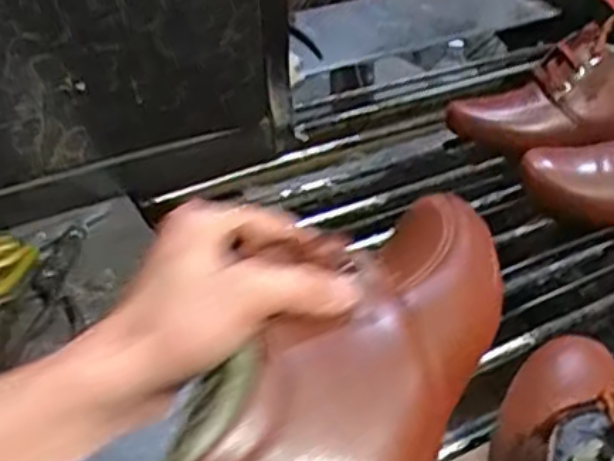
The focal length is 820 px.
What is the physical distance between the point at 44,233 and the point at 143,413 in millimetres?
471

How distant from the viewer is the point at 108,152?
0.856 metres

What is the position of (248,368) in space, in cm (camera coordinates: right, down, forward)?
(-2.8, 6.7, 40.0)

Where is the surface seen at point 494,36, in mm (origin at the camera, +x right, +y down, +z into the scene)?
(318, -330, 1395)

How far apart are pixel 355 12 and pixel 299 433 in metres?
1.017

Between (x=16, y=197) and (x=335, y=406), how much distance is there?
539 mm

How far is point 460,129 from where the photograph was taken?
39.31 inches

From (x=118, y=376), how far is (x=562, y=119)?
0.732 m

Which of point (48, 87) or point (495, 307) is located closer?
point (495, 307)

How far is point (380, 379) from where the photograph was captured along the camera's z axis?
42.0 centimetres

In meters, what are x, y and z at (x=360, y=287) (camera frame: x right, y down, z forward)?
(0.030, 0.031, 0.449)

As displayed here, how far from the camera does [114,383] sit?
0.381m

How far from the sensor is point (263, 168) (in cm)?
100.8

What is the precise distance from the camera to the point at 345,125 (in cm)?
113.2

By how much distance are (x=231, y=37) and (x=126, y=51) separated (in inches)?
4.38

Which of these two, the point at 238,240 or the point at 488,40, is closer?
the point at 238,240

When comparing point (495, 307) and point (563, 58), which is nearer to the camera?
point (495, 307)

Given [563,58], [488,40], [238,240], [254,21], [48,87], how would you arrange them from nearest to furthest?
1. [238,240]
2. [48,87]
3. [254,21]
4. [563,58]
5. [488,40]

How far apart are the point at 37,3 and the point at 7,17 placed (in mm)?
28

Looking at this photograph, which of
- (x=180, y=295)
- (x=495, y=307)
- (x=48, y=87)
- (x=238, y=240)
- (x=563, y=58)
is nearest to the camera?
(x=180, y=295)

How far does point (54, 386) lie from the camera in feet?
1.223

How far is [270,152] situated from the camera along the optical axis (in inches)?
38.33

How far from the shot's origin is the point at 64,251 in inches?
30.33
